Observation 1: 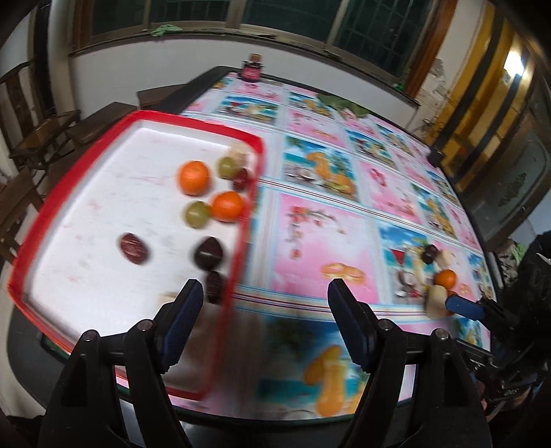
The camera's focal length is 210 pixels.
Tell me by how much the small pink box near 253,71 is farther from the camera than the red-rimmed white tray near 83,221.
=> Approximately 33.6 centimetres
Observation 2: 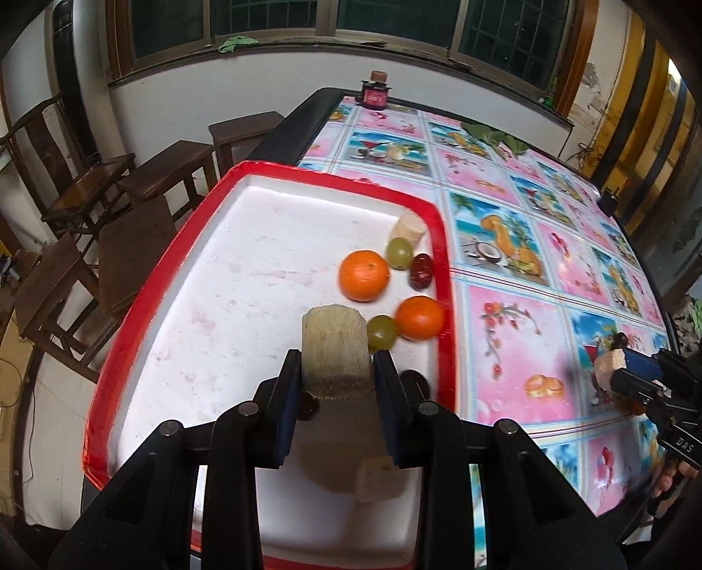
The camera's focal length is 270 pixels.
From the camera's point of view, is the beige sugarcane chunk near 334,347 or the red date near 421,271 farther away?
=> The red date
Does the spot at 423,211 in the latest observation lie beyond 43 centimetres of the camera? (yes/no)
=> No
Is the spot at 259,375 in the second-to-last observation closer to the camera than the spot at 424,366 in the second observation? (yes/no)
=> Yes
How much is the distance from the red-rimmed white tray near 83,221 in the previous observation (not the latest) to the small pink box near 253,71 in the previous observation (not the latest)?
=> Approximately 57.7 centimetres
